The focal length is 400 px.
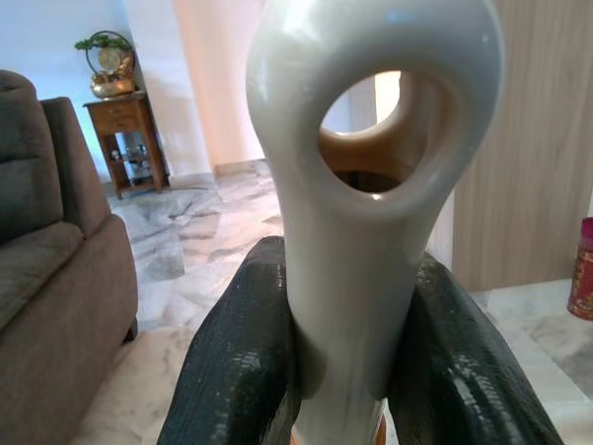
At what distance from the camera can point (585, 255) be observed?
1.093 meters

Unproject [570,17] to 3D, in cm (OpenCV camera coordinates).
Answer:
(69.8, -52.2, 100.0)

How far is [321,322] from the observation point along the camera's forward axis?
0.063 metres

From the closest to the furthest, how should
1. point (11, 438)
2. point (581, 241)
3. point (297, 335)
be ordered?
point (297, 335) < point (11, 438) < point (581, 241)

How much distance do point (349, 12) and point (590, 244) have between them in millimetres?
1287

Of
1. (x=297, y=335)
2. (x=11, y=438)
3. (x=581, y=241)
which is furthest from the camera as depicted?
(x=581, y=241)

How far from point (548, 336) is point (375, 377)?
1292 millimetres

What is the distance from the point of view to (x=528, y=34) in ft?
3.325

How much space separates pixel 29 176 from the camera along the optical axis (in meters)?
0.931

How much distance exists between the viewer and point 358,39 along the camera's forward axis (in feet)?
0.245

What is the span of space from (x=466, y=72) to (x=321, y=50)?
0.100ft

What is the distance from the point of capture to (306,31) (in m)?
0.076

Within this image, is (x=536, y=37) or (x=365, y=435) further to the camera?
(x=536, y=37)

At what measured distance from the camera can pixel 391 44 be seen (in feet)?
0.249

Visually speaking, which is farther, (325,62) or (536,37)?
(536,37)

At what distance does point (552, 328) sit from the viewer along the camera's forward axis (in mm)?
1146

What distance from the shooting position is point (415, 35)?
0.243 ft

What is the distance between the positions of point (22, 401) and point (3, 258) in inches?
11.57

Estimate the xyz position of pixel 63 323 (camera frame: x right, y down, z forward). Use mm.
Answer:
(-513, 222, 890)

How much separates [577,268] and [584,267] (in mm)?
26

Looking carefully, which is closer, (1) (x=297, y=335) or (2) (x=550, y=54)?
(1) (x=297, y=335)

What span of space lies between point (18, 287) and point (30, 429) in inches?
11.18

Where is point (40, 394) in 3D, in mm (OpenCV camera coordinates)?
(-523, 352, 829)
